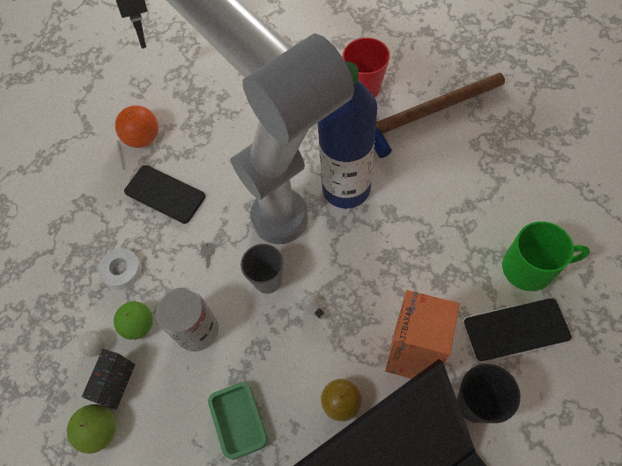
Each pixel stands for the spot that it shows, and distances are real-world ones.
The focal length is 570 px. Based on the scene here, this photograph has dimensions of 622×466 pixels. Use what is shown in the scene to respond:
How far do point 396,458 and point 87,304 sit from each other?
57.1cm

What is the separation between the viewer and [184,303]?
84.8cm

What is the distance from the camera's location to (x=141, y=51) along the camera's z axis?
1.211 m

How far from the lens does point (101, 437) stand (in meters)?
0.828

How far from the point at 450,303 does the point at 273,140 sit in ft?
1.014

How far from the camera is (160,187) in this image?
1.055m

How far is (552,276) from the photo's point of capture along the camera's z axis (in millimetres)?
885

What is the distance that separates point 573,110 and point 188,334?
81.1 cm

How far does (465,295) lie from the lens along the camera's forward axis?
3.101ft

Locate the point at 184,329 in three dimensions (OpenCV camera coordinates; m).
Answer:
(-0.185, 0.140, 0.831)

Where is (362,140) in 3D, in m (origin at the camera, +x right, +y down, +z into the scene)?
(0.075, -0.136, 0.843)

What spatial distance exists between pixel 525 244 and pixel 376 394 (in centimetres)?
35.7

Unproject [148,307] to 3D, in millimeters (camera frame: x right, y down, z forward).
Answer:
(-268, 123, 936)

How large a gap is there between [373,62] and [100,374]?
0.742 m

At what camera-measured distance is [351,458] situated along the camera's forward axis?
0.713 metres

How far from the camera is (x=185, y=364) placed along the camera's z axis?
3.020ft

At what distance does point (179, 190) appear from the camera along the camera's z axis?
1.050 metres

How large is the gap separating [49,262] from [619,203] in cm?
100.4
